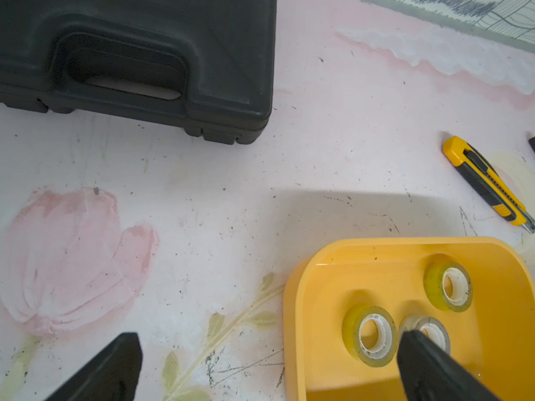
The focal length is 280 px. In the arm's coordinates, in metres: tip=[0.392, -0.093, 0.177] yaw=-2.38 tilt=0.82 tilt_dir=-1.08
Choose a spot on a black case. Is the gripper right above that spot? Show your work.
Black case: at (39, 21)
Spot straight below the gripper: (221, 310)
Gap right in the image ≈ -0.142 m
Gap up in the image ≈ 0.181 m
Image right, in the arm's axes = (cos(yaw), sin(yaw)) = (cos(-2.38), sin(-2.38)) = (-0.724, -0.690)
Image up, in the arm's axes = (-sin(yaw), cos(yaw)) = (0.690, -0.724)
Move = gap right · image right + gap up · image up = -0.142 · (-0.724, -0.690) + 0.181 · (0.690, -0.724) = (0.228, -0.033) m
New position = tip + move = (0.392, -0.093) + (0.228, -0.033) = (0.620, -0.126) m
Length of the move = √(0.228² + (-0.033)²) = 0.230 m
Lined up (within 0.02 m)? 0.230 ≥ 0.02, so no
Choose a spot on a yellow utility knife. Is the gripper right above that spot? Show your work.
Yellow utility knife: at (467, 159)
Spot straight below the gripper: (221, 310)
Gap right in the image ≈ 0.290 m
Gap up in the image ≈ 0.158 m
Image right, in the arm's axes = (cos(yaw), sin(yaw)) = (cos(-2.38), sin(-2.38)) = (-0.724, -0.690)
Image up, in the arm's axes = (-sin(yaw), cos(yaw)) = (0.690, -0.724)
Move = gap right · image right + gap up · image up = 0.290 · (-0.724, -0.690) + 0.158 · (0.690, -0.724) = (-0.101, -0.314) m
New position = tip + move = (0.392, -0.093) + (-0.101, -0.314) = (0.291, -0.407) m
Length of the move = √((-0.101)² + (-0.314)²) = 0.330 m
Lined up (within 0.02 m)? 0.330 ≥ 0.02, so no
